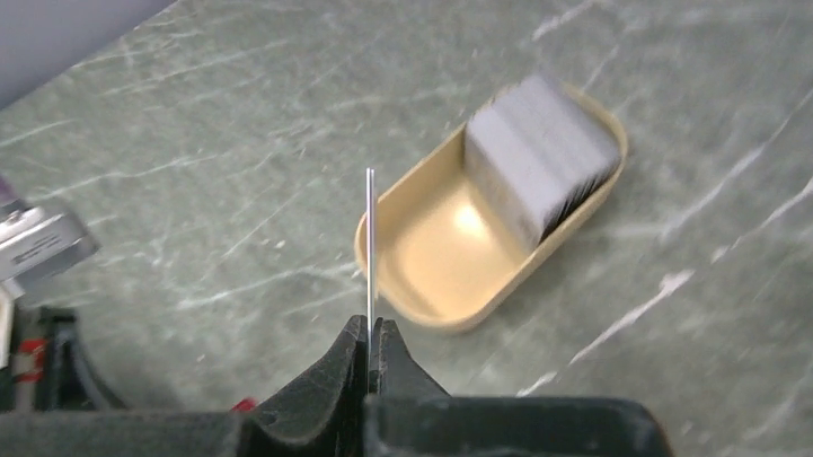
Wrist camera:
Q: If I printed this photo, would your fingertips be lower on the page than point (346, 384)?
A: No.
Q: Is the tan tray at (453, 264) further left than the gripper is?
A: No.
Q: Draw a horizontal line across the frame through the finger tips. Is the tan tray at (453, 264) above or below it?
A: Above.
